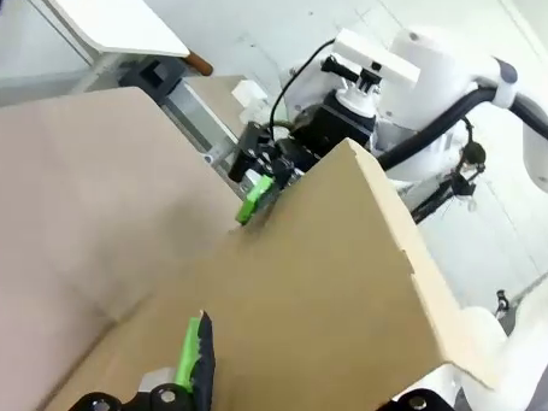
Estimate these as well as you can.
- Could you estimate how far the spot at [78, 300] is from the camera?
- 35.6 centimetres
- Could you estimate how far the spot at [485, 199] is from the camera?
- 314.3 centimetres
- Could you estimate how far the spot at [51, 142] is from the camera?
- 45.7 centimetres
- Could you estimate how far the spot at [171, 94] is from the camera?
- 289.6 centimetres
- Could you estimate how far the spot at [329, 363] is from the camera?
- 11.6 centimetres
